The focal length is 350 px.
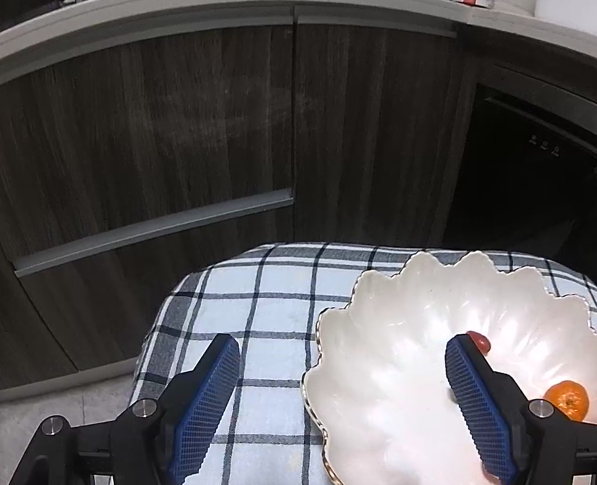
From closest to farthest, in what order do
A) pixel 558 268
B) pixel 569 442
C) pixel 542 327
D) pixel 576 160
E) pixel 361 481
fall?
pixel 569 442 → pixel 361 481 → pixel 542 327 → pixel 558 268 → pixel 576 160

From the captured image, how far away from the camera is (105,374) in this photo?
0.738 meters

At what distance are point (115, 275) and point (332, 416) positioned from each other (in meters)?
0.546

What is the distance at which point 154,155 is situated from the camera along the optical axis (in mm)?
525

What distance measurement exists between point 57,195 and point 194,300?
1.153 feet

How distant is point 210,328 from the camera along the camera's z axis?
0.333m

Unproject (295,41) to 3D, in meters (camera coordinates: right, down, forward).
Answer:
(-0.014, -0.325, 0.501)

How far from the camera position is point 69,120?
430 millimetres

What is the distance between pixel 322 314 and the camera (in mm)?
262

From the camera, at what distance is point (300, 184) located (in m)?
0.669

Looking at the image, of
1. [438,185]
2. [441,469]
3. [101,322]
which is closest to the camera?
[441,469]

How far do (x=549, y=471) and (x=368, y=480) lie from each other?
18.2 centimetres

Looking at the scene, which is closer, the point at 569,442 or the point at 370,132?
the point at 569,442

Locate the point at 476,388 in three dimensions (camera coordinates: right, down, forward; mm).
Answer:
(48, 40, 81)

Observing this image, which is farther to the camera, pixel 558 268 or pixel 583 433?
pixel 558 268

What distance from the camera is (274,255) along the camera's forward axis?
427 mm

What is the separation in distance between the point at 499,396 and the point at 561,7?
931 mm

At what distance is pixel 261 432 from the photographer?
0.248 metres

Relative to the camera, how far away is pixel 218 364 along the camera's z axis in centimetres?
9.9

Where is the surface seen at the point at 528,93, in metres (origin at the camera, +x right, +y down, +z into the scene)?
(0.420, -0.286, 0.506)

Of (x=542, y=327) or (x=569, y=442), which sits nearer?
(x=569, y=442)

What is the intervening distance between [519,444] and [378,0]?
622 mm

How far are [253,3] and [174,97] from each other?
0.187 meters
